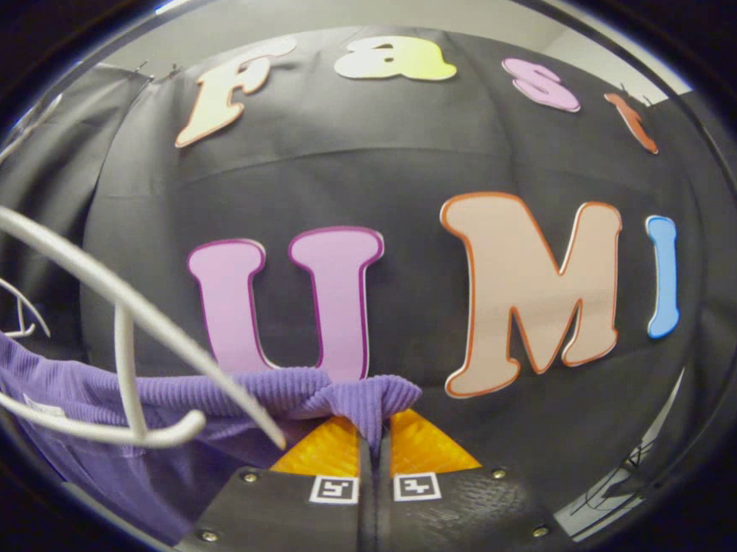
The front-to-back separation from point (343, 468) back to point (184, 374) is 268 mm.
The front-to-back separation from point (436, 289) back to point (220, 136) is 55 mm.
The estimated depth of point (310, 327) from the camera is 331 mm.
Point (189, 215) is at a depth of 355 mm.
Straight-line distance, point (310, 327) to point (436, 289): 164 mm.
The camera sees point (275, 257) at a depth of 336 mm.
